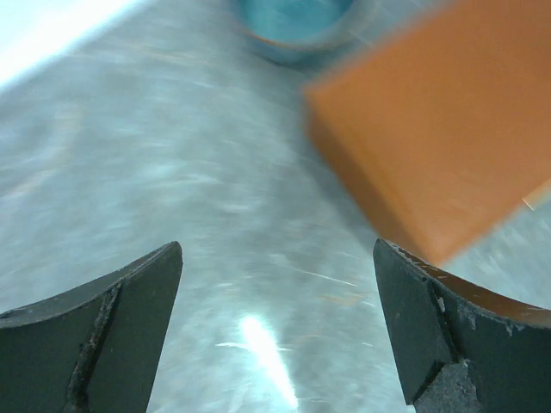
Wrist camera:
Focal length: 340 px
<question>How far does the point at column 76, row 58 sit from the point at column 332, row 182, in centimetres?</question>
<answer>32.0 cm</answer>
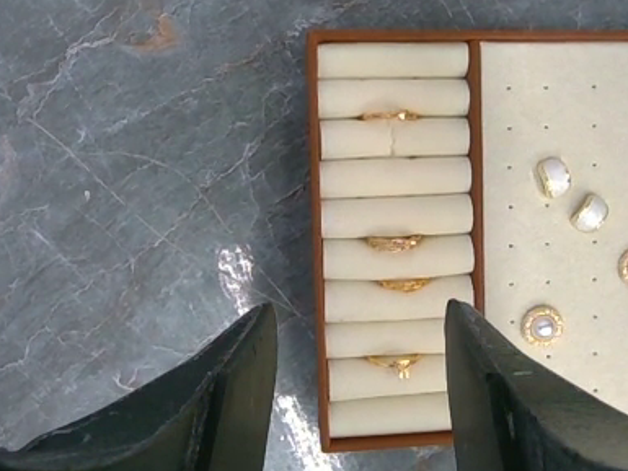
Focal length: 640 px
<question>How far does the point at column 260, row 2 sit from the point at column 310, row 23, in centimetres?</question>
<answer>2.1 cm</answer>
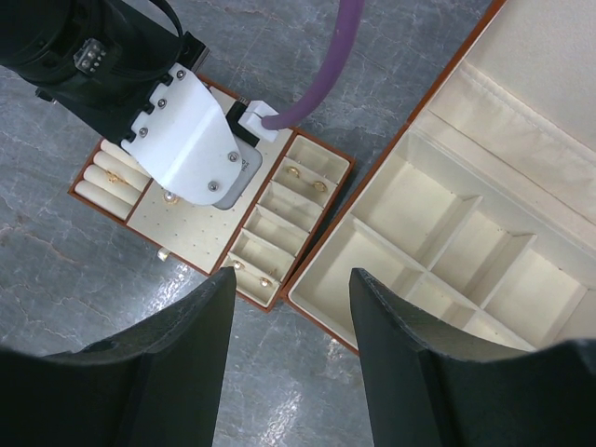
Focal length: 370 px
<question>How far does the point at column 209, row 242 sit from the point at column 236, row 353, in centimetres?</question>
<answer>10.6 cm</answer>
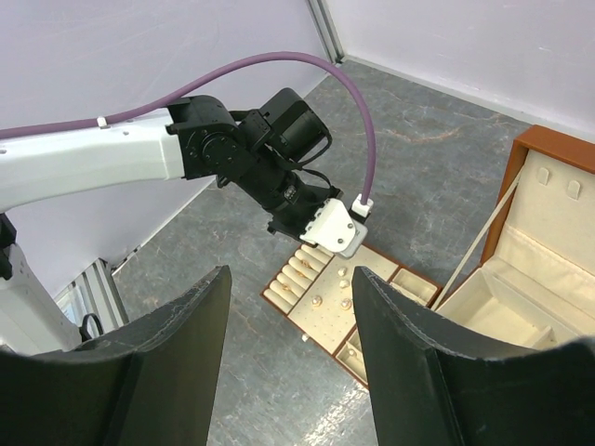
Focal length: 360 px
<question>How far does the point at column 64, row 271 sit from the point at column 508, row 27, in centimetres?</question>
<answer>92.5 cm</answer>
